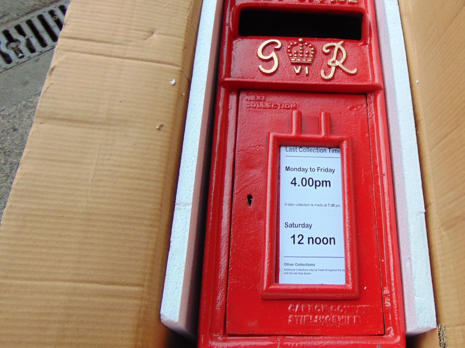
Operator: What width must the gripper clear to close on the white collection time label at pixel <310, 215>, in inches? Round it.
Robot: 3 inches
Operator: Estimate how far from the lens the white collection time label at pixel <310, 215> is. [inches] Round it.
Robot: 25 inches
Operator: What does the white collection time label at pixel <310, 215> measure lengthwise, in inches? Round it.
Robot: 7 inches
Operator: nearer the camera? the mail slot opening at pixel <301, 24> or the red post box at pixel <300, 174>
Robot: the red post box
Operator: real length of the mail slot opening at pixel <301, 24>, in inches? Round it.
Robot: 8 inches
